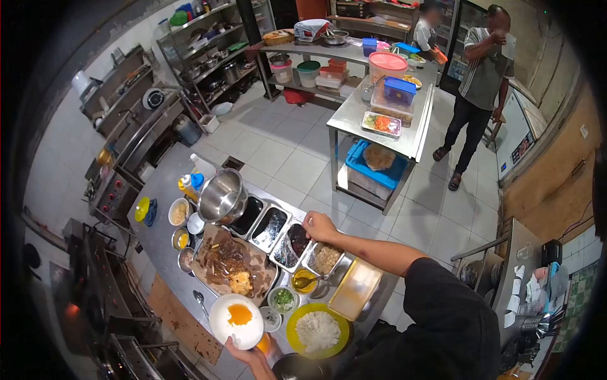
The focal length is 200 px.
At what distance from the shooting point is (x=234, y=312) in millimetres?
462

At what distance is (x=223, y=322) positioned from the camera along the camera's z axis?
438 mm

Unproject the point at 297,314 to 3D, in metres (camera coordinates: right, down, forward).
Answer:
(-0.048, 0.432, 0.582)

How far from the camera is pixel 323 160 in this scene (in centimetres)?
178.4

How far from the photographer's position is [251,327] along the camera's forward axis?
43.9cm

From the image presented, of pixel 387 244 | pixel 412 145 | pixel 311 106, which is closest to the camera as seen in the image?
pixel 387 244

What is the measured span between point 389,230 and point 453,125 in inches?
43.10

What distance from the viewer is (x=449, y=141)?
1466 millimetres

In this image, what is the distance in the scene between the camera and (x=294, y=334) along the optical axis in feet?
1.791

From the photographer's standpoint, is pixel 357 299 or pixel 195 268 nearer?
pixel 357 299

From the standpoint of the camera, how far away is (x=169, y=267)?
0.712 m

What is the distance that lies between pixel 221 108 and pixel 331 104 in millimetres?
1366

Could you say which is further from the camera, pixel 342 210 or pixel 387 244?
pixel 342 210

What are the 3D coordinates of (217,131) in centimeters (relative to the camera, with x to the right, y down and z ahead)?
(-115.3, -73.7, 211.8)

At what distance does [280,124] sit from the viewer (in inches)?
80.90

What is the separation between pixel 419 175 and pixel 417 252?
1.422 meters

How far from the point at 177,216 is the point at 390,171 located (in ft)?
4.360

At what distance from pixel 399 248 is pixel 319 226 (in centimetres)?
24.0

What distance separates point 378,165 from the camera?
3.998 feet

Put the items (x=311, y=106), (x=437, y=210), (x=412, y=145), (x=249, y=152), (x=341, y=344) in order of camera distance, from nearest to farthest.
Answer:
(x=341, y=344)
(x=412, y=145)
(x=437, y=210)
(x=249, y=152)
(x=311, y=106)

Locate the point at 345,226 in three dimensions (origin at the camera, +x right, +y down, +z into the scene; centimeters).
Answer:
(27.0, 27.8, 150.0)

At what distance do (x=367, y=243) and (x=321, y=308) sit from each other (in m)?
0.334

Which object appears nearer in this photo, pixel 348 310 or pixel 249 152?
pixel 348 310
